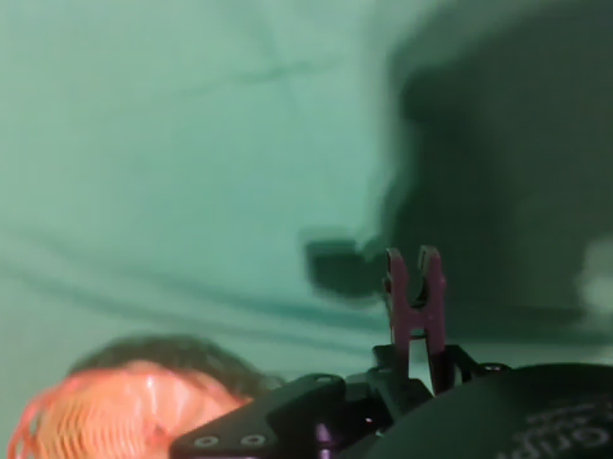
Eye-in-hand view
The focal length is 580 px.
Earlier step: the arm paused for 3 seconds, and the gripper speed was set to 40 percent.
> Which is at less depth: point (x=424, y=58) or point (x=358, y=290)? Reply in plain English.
Point (x=424, y=58) is nearer the lens.
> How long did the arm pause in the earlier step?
The arm paused for 3 seconds.
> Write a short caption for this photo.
A robot gripper is held over a green surface beside a pinkish-orange, basket-like object.
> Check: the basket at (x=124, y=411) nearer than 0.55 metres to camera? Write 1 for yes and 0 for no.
1
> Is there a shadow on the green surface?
Yes, a dark shadow falls across the green surface.
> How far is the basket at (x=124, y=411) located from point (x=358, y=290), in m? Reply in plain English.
Roughly 0.143 metres in a straight line.
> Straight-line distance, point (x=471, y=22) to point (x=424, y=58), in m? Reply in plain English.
About 0.024 metres apart.
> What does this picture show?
A close view from a gripper camera shows dark gripper parts with purplish fingers over a green cloth-like surface, with a bright pinkish-orange ribbed object at the lower left and a dark shadow at the right.
